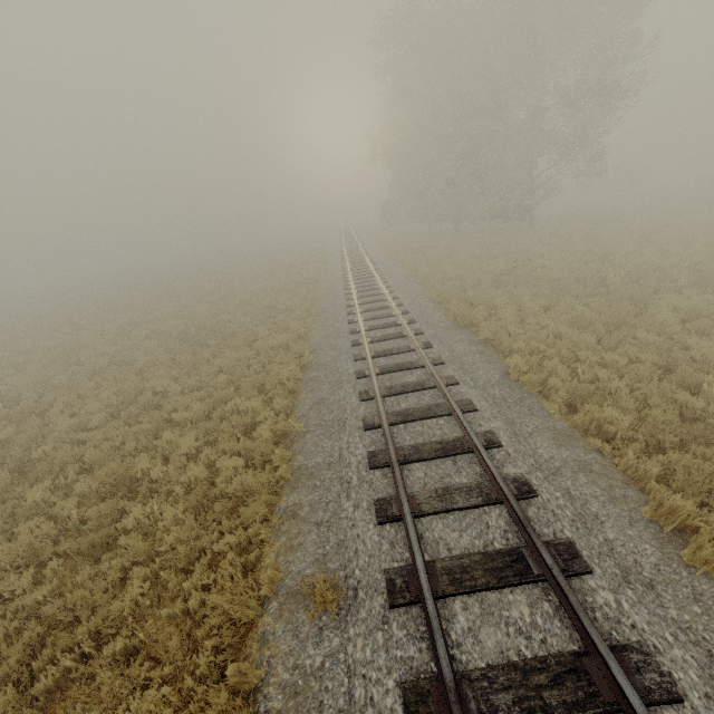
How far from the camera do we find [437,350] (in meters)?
10.8

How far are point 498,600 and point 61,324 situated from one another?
3060cm

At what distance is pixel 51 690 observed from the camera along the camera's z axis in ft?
15.3

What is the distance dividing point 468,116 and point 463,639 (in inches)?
1157

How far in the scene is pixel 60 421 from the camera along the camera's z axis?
11070 millimetres

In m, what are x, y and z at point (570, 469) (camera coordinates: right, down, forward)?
(3.62, 1.90, 6.05)

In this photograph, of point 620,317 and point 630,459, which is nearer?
point 630,459

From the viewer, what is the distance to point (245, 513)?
663cm

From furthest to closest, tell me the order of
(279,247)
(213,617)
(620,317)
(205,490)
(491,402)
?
1. (279,247)
2. (620,317)
3. (491,402)
4. (205,490)
5. (213,617)

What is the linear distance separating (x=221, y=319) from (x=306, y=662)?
17.8 m

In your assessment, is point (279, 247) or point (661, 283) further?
point (279, 247)

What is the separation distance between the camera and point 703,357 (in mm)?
8680

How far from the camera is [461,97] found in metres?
24.6

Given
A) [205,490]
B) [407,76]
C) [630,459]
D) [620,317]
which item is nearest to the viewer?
[630,459]

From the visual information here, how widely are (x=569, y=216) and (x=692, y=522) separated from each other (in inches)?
1322

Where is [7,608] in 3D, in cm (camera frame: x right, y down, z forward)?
(-558, 401, 570)

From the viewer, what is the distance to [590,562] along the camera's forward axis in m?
4.45

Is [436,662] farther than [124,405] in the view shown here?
No

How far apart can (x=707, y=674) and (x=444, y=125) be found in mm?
33906

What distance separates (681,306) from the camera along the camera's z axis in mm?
10922
